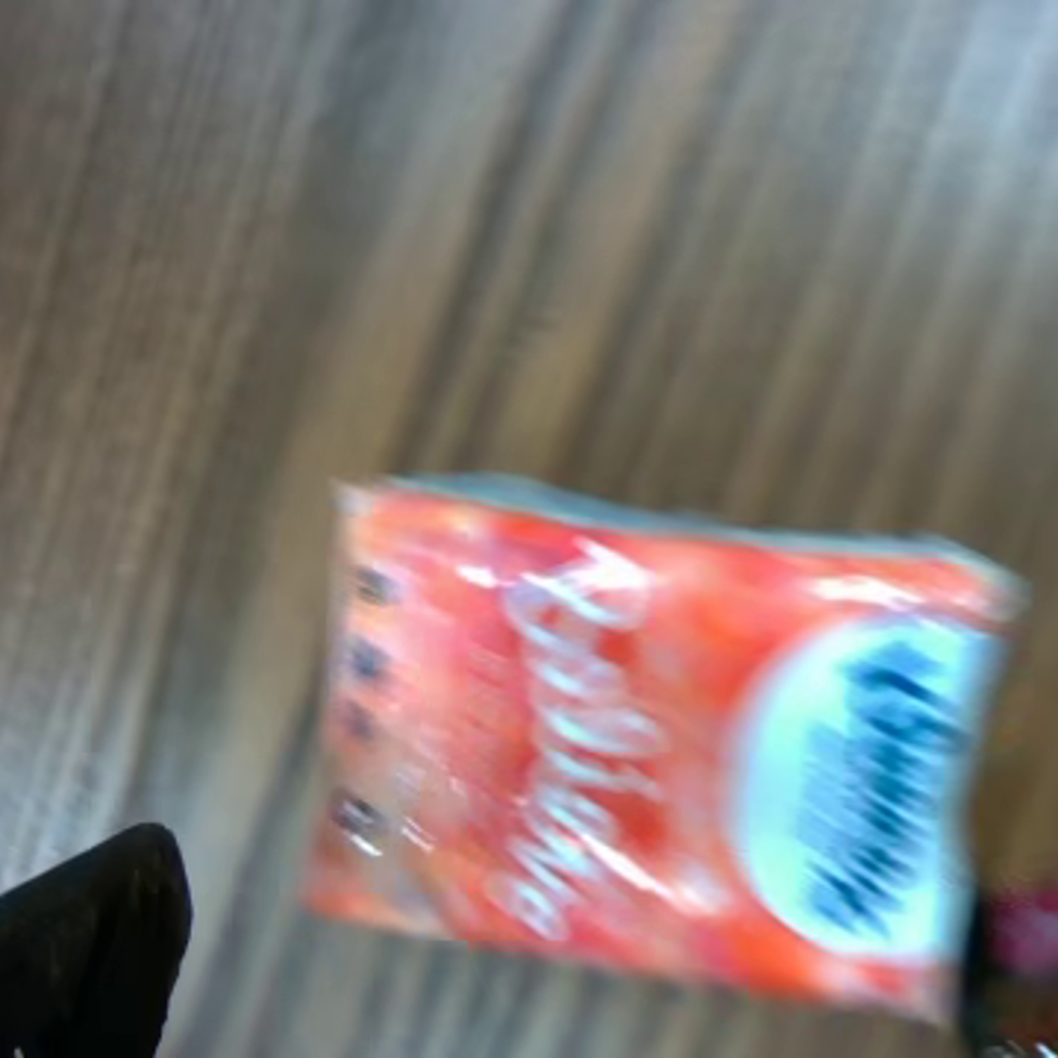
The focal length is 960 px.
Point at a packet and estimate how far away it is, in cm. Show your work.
Position in the image: (650, 718)
Opposite edges: (330, 683), (965, 785)
Span in pixels = sqrt((965 - 330)^2 + (785 - 683)^2) = 643 px
Real span ≈ 7.0 cm
Depth = focal length * real span / span in pixels = 960 * 7.0 / 643 = 10.5 cm
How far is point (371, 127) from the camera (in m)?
0.13
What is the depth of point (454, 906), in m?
0.11
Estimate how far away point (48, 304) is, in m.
0.14
